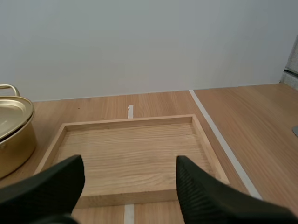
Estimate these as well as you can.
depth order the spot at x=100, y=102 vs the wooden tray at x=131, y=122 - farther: the spot at x=100, y=102
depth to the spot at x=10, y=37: 15.3 in
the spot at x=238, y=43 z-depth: 17.2 in
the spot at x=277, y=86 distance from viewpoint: 19.0 in
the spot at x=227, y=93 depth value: 18.2 in
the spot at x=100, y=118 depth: 15.7 in
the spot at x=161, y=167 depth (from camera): 10.5 in
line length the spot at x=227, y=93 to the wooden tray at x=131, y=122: 10.6 in
